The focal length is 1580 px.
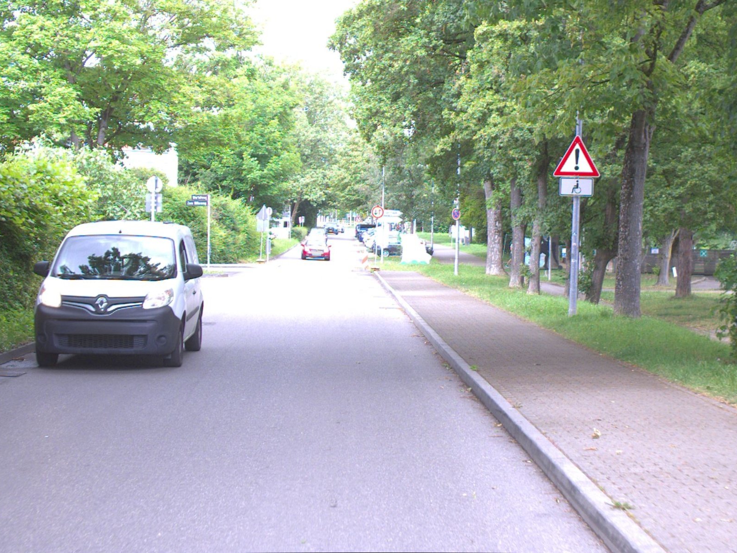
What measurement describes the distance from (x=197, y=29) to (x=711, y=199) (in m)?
28.2

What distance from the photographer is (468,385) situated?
17264mm

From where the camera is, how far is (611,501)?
8787 millimetres

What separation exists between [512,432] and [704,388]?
10.3ft

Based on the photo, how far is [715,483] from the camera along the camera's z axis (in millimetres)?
9445

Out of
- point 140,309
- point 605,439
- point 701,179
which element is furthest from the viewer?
point 701,179

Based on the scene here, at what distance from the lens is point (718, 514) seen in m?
8.37

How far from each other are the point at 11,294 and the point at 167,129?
125 ft

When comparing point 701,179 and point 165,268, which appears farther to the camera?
point 701,179

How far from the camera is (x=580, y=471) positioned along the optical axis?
9862 mm

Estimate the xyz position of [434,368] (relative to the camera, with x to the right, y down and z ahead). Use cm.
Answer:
(82, 114, 1964)

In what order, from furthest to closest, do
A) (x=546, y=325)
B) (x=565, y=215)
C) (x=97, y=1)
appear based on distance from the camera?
(x=97, y=1) > (x=565, y=215) > (x=546, y=325)

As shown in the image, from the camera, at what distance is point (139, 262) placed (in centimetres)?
2161

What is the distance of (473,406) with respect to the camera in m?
15.1

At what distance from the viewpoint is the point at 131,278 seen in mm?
19838

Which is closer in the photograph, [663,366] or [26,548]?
[26,548]

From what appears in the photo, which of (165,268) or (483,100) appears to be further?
(483,100)

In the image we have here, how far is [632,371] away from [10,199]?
9501 millimetres

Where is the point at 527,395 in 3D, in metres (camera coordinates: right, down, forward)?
(1.51, 1.12, 14.94)

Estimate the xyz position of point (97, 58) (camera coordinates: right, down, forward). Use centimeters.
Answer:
(-951, -761, 5547)

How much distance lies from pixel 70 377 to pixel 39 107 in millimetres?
43741

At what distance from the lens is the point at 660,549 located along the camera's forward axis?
7.38 m

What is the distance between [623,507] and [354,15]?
37632 mm
